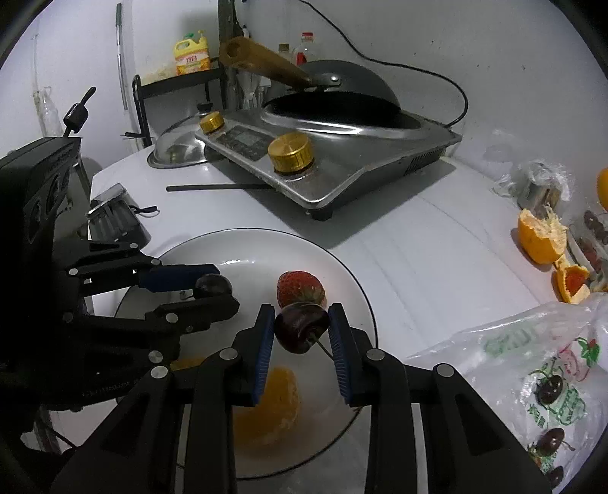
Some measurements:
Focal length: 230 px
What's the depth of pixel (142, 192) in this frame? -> 335 millimeters
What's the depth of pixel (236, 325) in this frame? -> 162 millimeters
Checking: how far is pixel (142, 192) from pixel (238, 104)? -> 731 millimeters
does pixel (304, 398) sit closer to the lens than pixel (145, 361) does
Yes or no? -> no
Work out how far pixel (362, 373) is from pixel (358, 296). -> 80 millimeters
